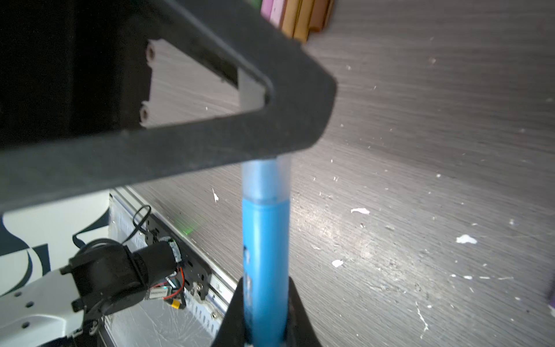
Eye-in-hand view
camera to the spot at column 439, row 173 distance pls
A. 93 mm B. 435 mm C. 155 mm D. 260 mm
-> C
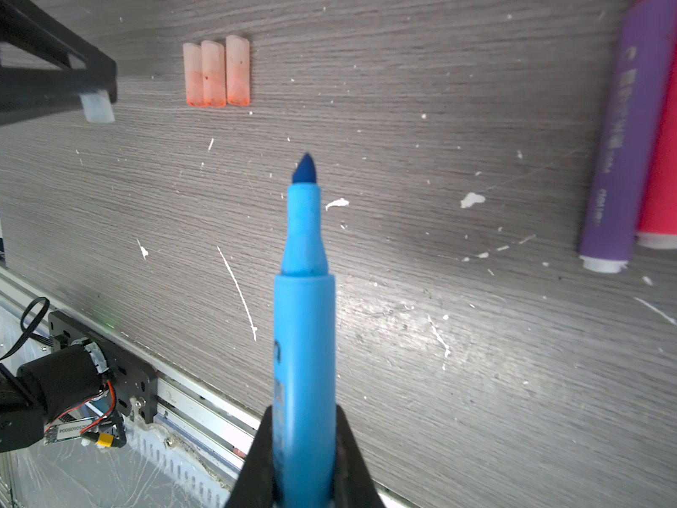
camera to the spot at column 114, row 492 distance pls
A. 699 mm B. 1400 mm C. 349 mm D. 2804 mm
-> C
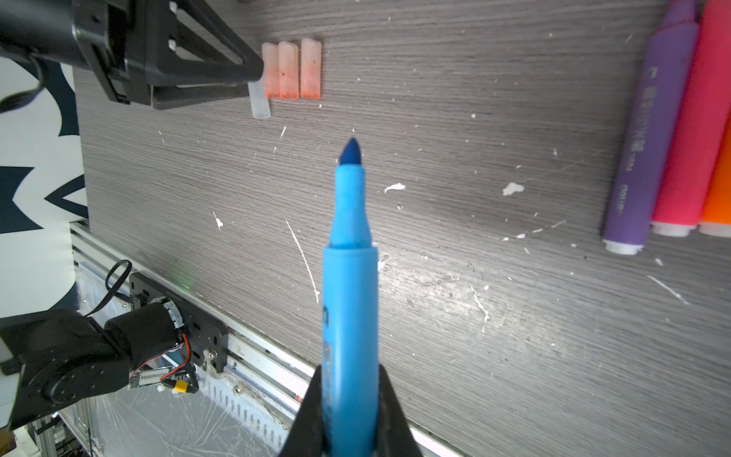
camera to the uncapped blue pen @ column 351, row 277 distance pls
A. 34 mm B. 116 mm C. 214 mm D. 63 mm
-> D
